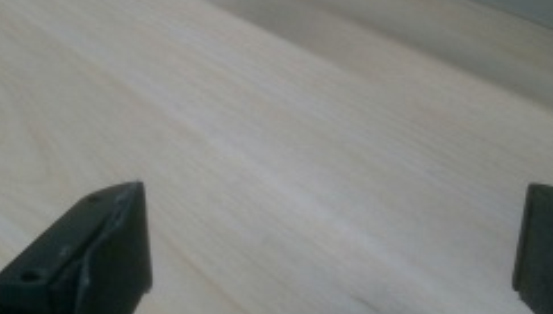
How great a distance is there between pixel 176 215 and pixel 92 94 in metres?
0.072

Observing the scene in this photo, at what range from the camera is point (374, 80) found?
0.186 meters

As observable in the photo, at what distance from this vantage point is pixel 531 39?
18.4 centimetres

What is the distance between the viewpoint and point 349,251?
152mm

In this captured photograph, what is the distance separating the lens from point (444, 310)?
138 millimetres

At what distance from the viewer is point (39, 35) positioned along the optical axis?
0.755ft

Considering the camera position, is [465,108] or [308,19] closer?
[465,108]

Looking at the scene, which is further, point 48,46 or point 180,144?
point 48,46

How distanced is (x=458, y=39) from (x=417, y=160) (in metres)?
0.057

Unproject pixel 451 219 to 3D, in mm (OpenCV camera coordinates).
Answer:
(55, 20, 152)

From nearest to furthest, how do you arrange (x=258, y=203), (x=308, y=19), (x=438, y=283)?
(x=438, y=283)
(x=258, y=203)
(x=308, y=19)

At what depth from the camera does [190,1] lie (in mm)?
226

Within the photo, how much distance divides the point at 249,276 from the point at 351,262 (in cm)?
3.2

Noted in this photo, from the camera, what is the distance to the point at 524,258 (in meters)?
0.093

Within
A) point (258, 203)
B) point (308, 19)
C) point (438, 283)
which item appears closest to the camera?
point (438, 283)

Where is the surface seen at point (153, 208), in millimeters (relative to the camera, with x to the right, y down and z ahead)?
(-42, 18, 172)

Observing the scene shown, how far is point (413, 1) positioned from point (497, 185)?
8.9 cm

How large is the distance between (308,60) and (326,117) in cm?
2.9

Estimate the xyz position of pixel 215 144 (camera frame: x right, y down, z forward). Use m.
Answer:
(-0.022, -0.004, 0.182)

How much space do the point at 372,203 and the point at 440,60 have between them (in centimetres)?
6.6

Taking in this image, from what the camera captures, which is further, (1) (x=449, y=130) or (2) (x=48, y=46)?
(2) (x=48, y=46)

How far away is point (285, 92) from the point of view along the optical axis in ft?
0.623

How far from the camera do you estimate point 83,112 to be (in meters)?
0.201
